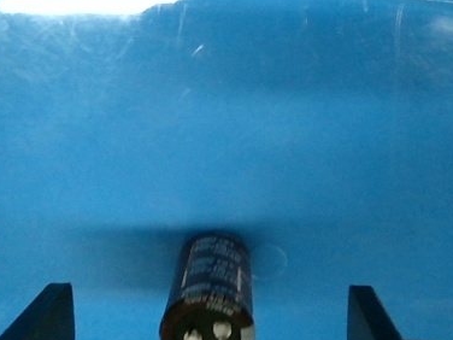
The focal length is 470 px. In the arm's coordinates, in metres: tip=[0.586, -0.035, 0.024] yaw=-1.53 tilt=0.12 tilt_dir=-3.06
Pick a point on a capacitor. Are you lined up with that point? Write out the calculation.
Capacitor: at (207, 324)
Where the gripper would land: (210, 313)
Gap right in the picture ≈ 0.000 m
Gap up in the picture ≈ 0.008 m (measured parallel to the ground, though from here the point appears below the landing spot)
Picture right, in the arm's axes = (cos(yaw), sin(yaw)) = (cos(-1.53), sin(-1.53)) = (0.041, -0.999)
Picture up, in the arm's axes = (-sin(yaw), cos(yaw)) = (0.999, 0.041)
Move = gap right * picture right + gap up * picture up = 0.000 * (0.041, -0.999) + 0.008 * (0.999, 0.041) = (0.008, 0.000) m
Target = tip + move = (0.586, -0.035) + (0.008, 0.000) = (0.594, -0.035) m
Length of the move = sqrt(0.008^2 + 0.000^2) = 0.008 m
Lined up (within 0.02 m)? 0.008 < 0.02, so yes
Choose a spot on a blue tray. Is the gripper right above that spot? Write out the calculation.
Blue tray: at (109, 64)
Where the gripper would land: (210, 313)
Gap right in the picture ≈ -0.036 m
Gap up in the picture ≈ 0.087 m
Picture right, in the arm's axes = (cos(yaw), sin(yaw)) = (cos(-1.53), sin(-1.53)) = (0.041, -0.999)
Picture up, in the arm's axes = (-sin(yaw), cos(yaw)) = (0.999, 0.041)
Move = gap right * picture right + gap up * picture up = -0.036 * (0.041, -0.999) + 0.087 * (0.999, 0.041) = (0.085, 0.040) m
Target = tip + move = (0.586, -0.035) + (0.085, 0.040) = (0.671, 0.005) m
Length of the move = sqrt(0.085^2 + 0.040^2) = 0.094 m
Lined up (within 0.02 m)? 0.094 >= 0.02, so no
